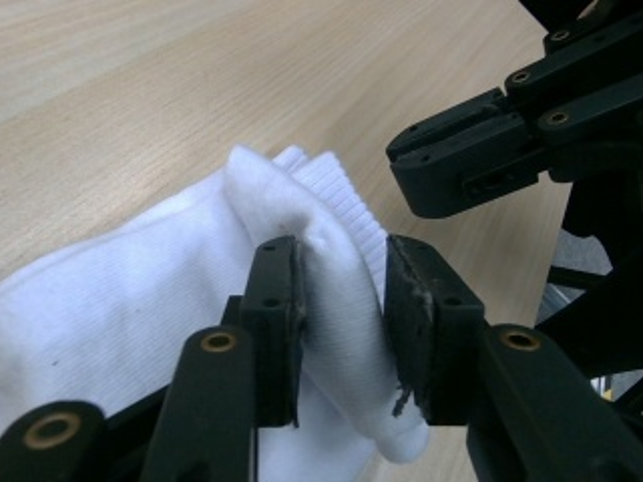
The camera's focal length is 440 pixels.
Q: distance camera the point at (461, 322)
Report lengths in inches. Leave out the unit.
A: 2.7
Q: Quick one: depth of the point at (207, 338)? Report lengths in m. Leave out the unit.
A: 0.064
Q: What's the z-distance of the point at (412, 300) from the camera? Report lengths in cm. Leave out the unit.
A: 7.8
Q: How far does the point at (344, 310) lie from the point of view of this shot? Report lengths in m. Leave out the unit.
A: 0.089
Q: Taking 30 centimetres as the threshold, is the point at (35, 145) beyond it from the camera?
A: no
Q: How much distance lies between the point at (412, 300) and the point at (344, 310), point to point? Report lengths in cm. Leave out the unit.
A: 1.6
